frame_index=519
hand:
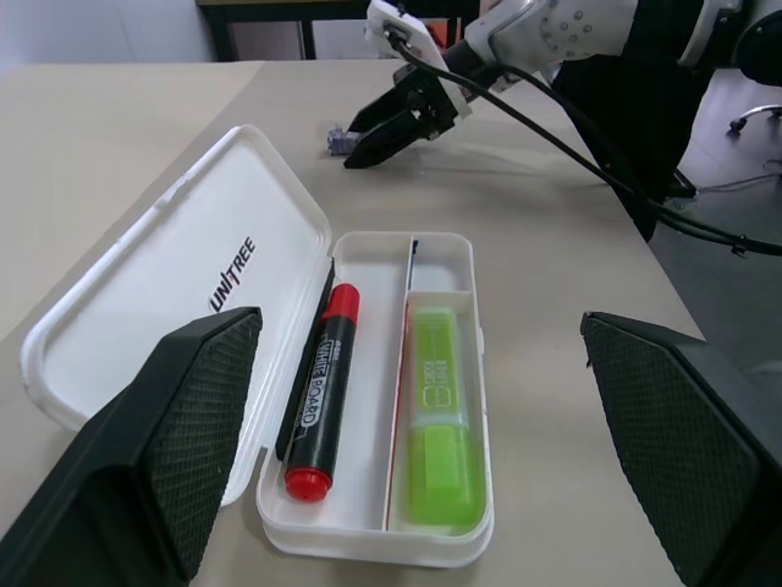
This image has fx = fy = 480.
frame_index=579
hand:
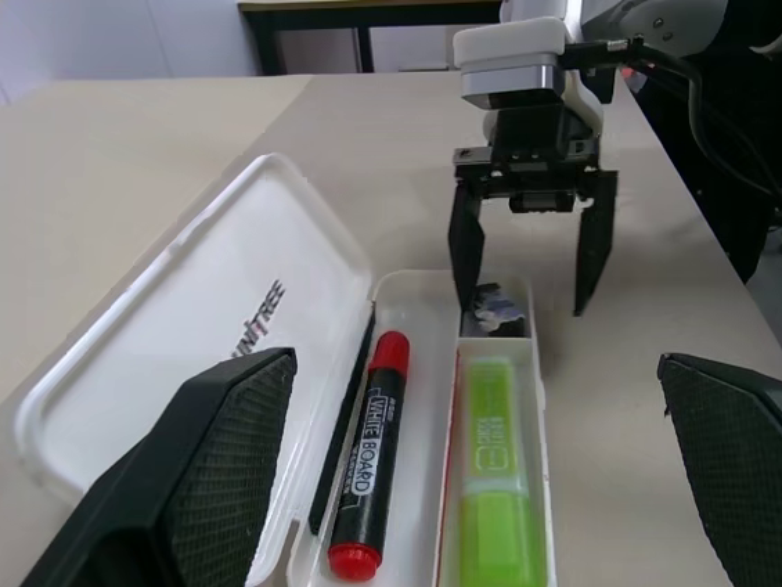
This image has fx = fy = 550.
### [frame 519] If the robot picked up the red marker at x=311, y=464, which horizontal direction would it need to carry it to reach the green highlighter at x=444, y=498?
Right

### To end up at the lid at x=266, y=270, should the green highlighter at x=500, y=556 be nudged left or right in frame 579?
Left

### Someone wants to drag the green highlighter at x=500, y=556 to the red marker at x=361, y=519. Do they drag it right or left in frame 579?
Left

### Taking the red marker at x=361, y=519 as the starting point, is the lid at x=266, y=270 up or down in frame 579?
Up

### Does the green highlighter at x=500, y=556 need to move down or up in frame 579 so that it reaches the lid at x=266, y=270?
Up

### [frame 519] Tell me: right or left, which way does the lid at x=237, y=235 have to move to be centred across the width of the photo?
Right

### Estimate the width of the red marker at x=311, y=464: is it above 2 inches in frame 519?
No

